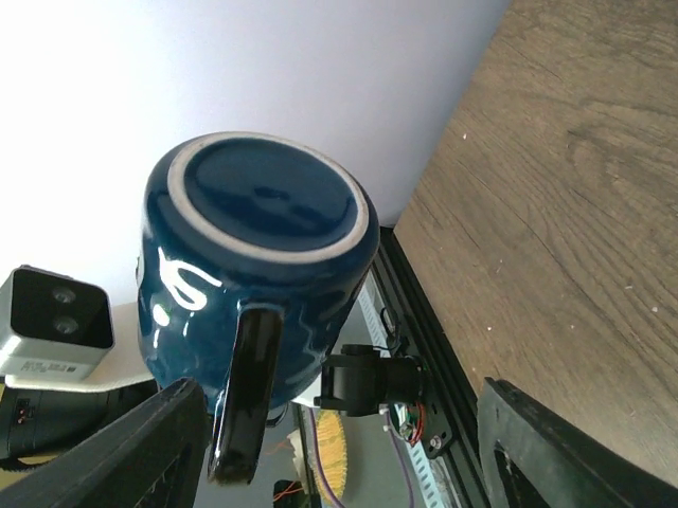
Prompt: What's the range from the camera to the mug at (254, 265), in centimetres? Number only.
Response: 12.1

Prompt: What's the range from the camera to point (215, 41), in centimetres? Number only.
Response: 53.2

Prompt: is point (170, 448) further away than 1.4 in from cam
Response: Yes

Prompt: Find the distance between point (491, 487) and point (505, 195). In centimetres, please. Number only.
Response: 43.9

